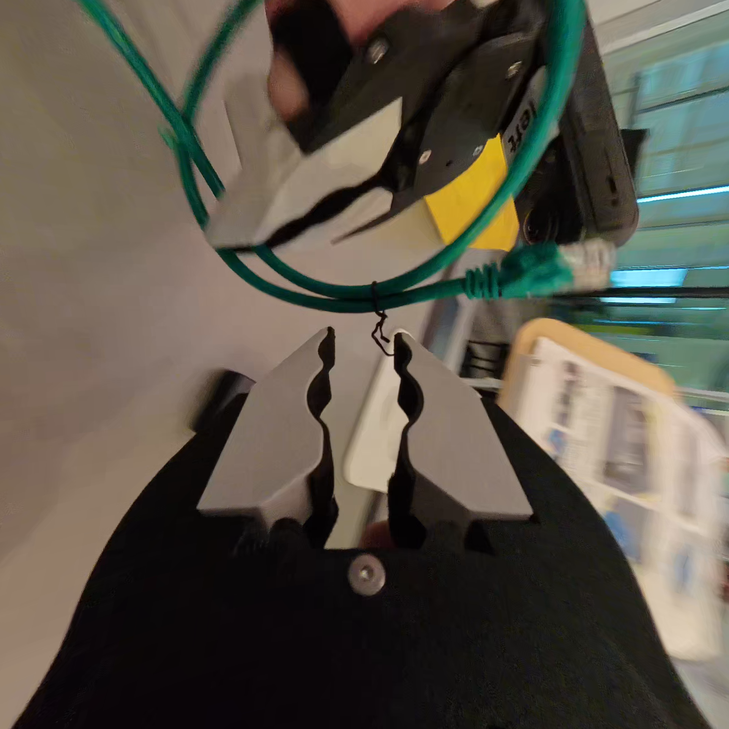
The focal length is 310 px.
Q: For this image, is the camera closer to point [164, 513] or not, when compared with point [1, 627]? Reply YES or NO.
A: YES.
Q: For this image, is the camera closer to point [416, 475] or not, when compared with point [673, 133]? Reply YES or NO.
A: YES.
Q: For this image, is the camera closer to point [358, 100] or not, when compared with point [663, 343]? Reply YES or NO.
A: YES.
Q: Find the depth of point [277, 231]. Use a full sentence.
A: Relative to the camera, point [277, 231] sits at a depth of 14.5 cm.
Q: what is distance between point [164, 513] and point [358, 100]
Use a full sentence.
A: The Euclidean distance from point [164, 513] to point [358, 100] measures 13.0 cm.
Q: Give me the direct distance from point [416, 475] to point [1, 627]. Use a full sentence.
A: The distance separating point [416, 475] and point [1, 627] is roughly 26.1 cm.
Q: Between point [673, 133] and point [277, 231], what's the distance? Use a full sentence.
A: The actual distance between point [673, 133] and point [277, 231] is close to 637.0 cm.
